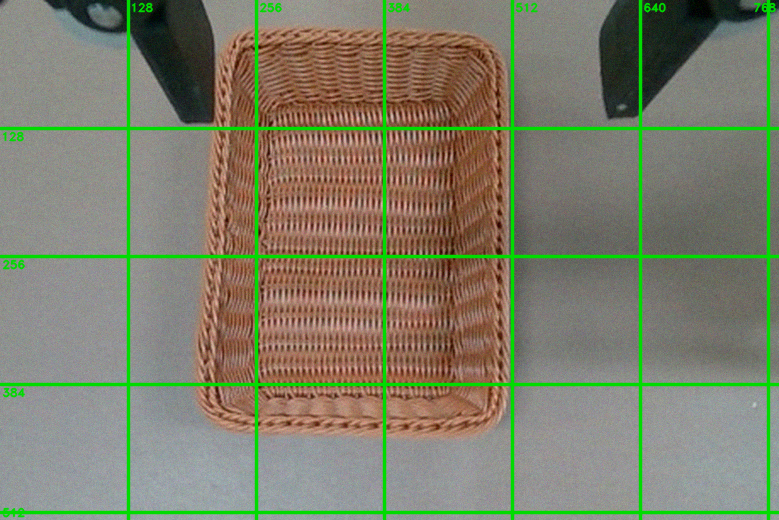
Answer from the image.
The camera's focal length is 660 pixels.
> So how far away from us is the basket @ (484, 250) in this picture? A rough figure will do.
54 centimeters.
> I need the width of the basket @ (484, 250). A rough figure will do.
24 centimeters.
